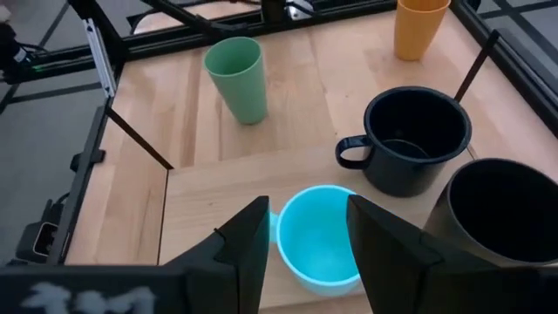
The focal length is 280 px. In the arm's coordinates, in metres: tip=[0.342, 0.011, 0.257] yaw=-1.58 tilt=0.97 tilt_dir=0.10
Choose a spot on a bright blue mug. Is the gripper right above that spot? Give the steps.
Bright blue mug: pixel (318, 237)
Where the gripper would land: (321, 278)
Gap right in the picture ≈ -0.002 m
Gap up in the picture ≈ 0.055 m
Picture right, in the arm's axes = (cos(yaw), sin(yaw)) = (cos(-1.58), sin(-1.58)) = (-0.009, -1.000)
Picture up, in the arm's axes = (-sin(yaw), cos(yaw)) = (1.000, -0.009)
Move = gap right × picture right + gap up × picture up = -0.002 × (-0.009, -1.000) + 0.055 × (1.000, -0.009) = (0.055, 0.002) m
Goal = tip + move = (0.342, 0.011) + (0.055, 0.002) = (0.397, 0.013) m
Length of the move = √(0.055² + 0.002²) = 0.055 m
Lined up (within 0.02 m)? 0.055 ≥ 0.02, so no
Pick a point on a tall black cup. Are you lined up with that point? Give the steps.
Tall black cup: pixel (504, 209)
Where the gripper would land: (321, 278)
Gap right in the picture ≈ 0.153 m
Gap up in the picture ≈ 0.047 m
Picture right, in the arm's axes = (cos(yaw), sin(yaw)) = (cos(-1.58), sin(-1.58)) = (-0.009, -1.000)
Picture up, in the arm's axes = (-sin(yaw), cos(yaw)) = (1.000, -0.009)
Move = gap right × picture right + gap up × picture up = 0.153 × (-0.009, -1.000) + 0.047 × (1.000, -0.009) = (0.046, -0.153) m
Goal = tip + move = (0.342, 0.011) + (0.046, -0.153) = (0.388, -0.142) m
Length of the move = √(0.046² + (-0.153)²) = 0.160 m
Lined up (within 0.02 m)? 0.160 ≥ 0.02, so no
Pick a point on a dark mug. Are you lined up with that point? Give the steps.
Dark mug: pixel (417, 138)
Where the gripper would land: (321, 278)
Gap right in the picture ≈ 0.132 m
Gap up in the picture ≈ 0.175 m
Picture right, in the arm's axes = (cos(yaw), sin(yaw)) = (cos(-1.58), sin(-1.58)) = (-0.009, -1.000)
Picture up, in the arm's axes = (-sin(yaw), cos(yaw)) = (1.000, -0.009)
Move = gap right × picture right + gap up × picture up = 0.132 × (-0.009, -1.000) + 0.175 × (1.000, -0.009) = (0.174, -0.134) m
Goal = tip + move = (0.342, 0.011) + (0.174, -0.134) = (0.516, -0.123) m
Length of the move = √(0.174² + (-0.134)²) = 0.220 m
Lined up (within 0.02 m)? 0.220 ≥ 0.02, so no
